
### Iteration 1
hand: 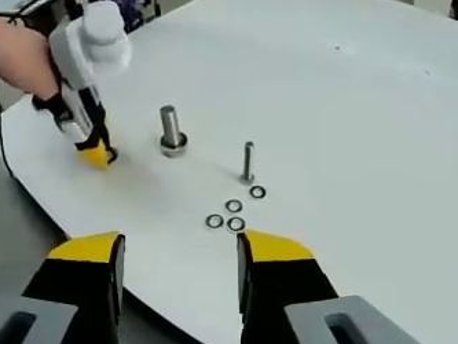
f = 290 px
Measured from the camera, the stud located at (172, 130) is 13.8 inches away.

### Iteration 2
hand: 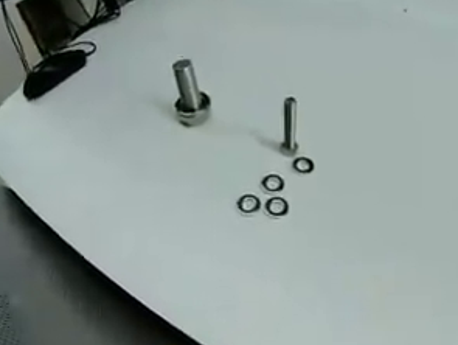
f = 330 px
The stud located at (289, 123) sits 10.6 inches from the camera.
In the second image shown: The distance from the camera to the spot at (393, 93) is 13.1 inches.

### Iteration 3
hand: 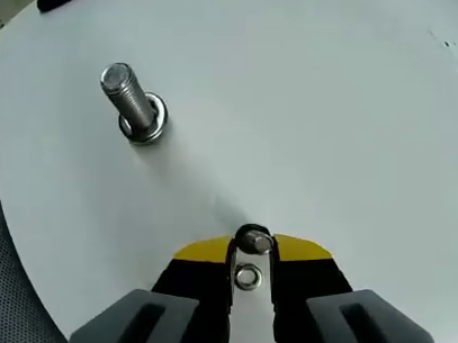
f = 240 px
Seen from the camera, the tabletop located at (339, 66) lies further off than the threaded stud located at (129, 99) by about 2.7 inches.
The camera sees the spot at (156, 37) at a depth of 7.5 inches.
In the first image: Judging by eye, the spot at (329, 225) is 12.1 inches from the camera.

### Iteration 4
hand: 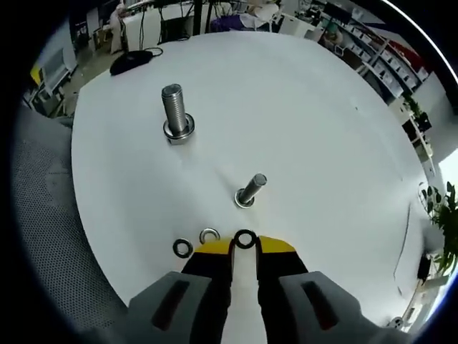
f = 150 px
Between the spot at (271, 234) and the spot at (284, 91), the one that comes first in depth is the spot at (271, 234).
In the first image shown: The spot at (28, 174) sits 13.6 inches from the camera.
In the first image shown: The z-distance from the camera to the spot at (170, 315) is 9.6 inches.
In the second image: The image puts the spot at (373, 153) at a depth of 11.2 inches.
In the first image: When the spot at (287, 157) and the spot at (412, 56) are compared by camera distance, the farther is the spot at (412, 56).
